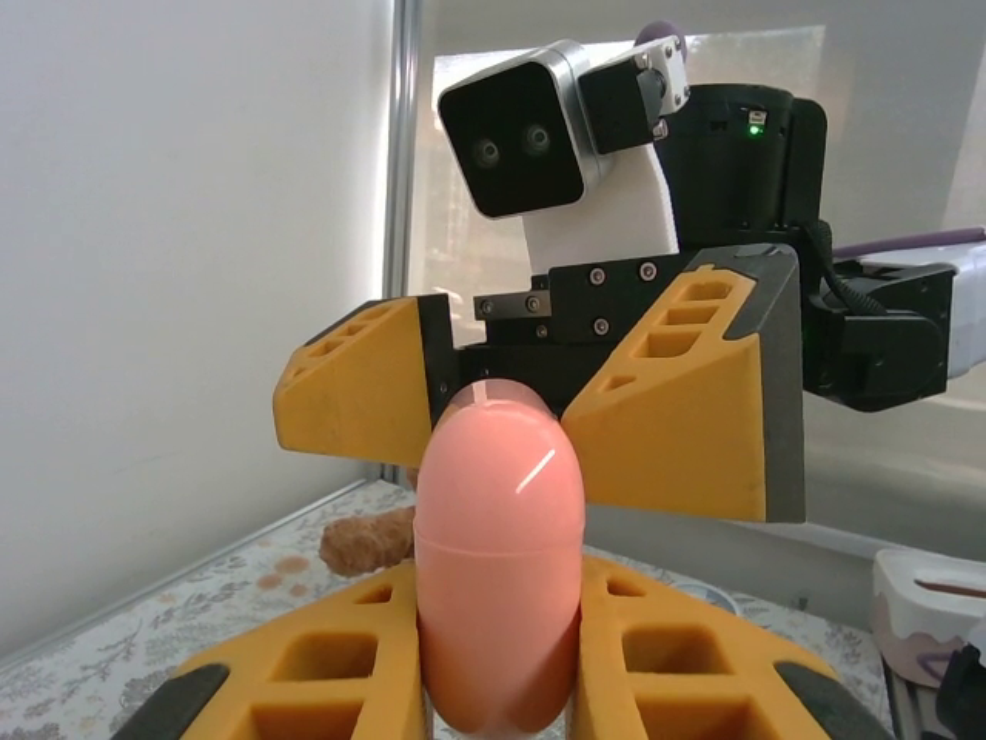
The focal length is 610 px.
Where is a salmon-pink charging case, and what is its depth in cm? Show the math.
Location: (501, 501)
Edges: (416, 559), (581, 559)
Size in the image = 581 − 416 = 165 px
Real size ≈ 2.0 cm
Depth = focal length × real size / size in the image = 610 × 2.0 / 165 = 7.4 cm
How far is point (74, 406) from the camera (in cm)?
61.1
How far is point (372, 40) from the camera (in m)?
0.87
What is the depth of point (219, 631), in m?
0.61
